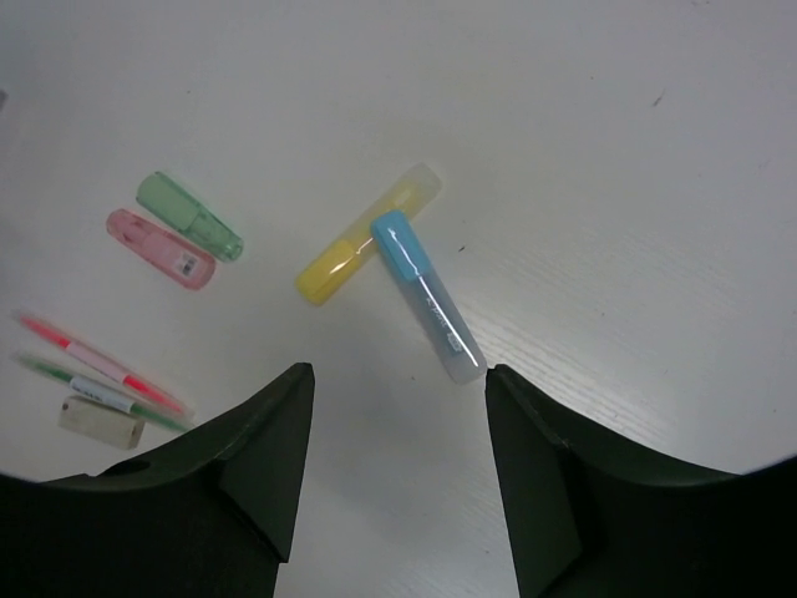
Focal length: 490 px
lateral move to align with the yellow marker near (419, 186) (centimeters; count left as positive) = -1.2
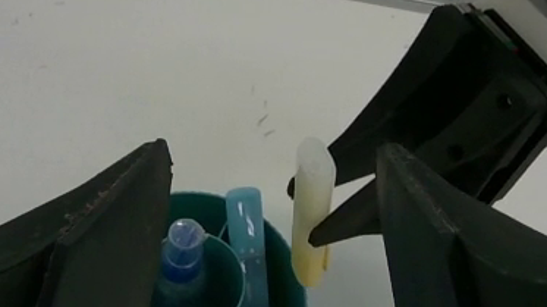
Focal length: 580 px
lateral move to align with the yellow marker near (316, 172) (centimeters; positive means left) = -1.6
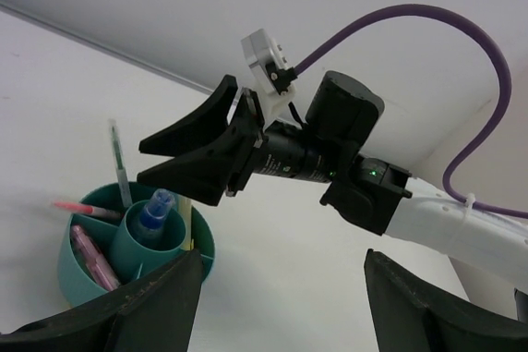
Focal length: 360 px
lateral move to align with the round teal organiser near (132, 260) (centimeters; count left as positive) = 15.3
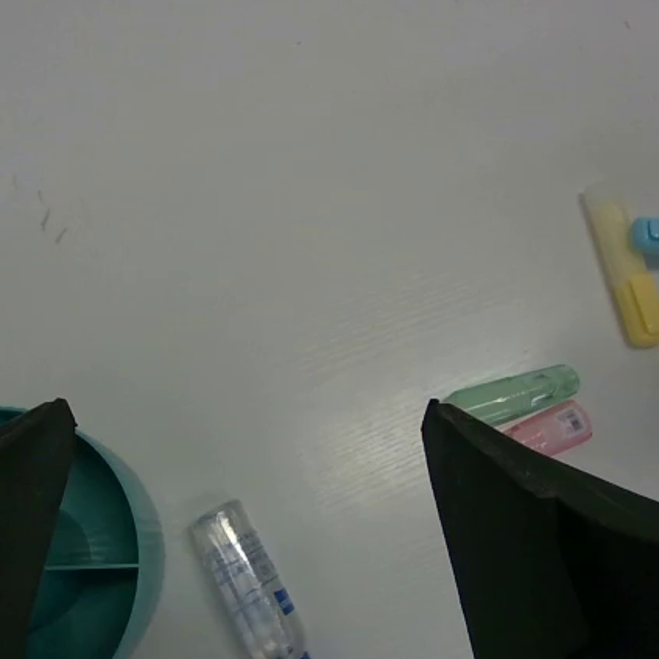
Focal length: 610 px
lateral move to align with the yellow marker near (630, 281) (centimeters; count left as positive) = -24.2
